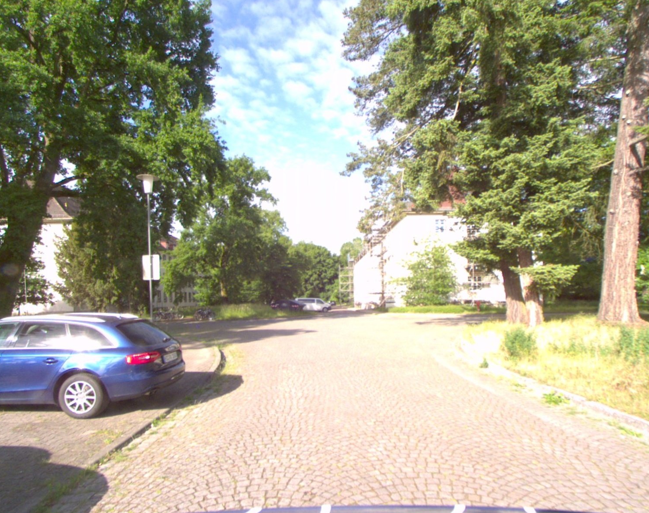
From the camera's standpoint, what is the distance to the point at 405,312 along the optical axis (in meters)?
40.3

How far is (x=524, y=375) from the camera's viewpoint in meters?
7.71

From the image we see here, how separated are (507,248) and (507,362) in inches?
202

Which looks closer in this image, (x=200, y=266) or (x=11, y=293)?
(x=11, y=293)

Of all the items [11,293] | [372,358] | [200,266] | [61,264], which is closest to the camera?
[372,358]

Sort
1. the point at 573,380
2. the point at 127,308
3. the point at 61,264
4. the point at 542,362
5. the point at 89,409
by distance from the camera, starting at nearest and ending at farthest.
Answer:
the point at 89,409
the point at 573,380
the point at 542,362
the point at 61,264
the point at 127,308

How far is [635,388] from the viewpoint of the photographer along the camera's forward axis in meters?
5.61

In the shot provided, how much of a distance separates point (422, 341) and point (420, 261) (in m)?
26.9

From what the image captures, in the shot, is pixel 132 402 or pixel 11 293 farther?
pixel 11 293

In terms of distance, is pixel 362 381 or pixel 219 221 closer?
pixel 362 381

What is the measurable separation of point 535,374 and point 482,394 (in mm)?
1680

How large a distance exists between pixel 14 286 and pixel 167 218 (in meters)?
10.5

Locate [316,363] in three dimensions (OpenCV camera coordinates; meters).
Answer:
(-0.22, 2.83, 10.18)

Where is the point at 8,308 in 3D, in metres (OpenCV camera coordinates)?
(-16.45, 2.76, 20.50)

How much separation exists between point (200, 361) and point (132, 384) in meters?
5.89

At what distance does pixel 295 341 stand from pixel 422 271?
29791 millimetres

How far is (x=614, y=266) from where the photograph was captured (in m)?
12.7

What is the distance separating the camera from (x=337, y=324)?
80.4 ft

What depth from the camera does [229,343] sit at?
16.0 meters

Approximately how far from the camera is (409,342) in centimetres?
1470

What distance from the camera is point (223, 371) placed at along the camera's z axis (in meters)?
10.0

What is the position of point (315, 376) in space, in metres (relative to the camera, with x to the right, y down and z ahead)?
(-0.19, 2.63, 8.41)

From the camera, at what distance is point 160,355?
5.75 m
